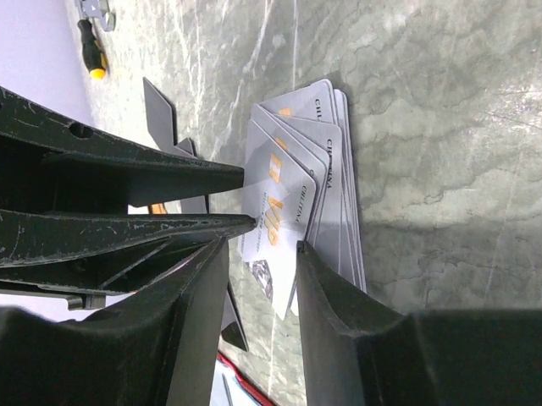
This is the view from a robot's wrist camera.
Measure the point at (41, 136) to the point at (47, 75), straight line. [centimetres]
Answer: ~70.8 centimetres
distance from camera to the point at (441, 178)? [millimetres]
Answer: ~99 millimetres
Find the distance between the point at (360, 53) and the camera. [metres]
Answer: ~0.113 metres
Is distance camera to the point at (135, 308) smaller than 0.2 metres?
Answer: yes
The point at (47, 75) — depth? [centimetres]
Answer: ~72.3 centimetres
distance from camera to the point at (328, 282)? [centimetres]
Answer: ~9.6 centimetres
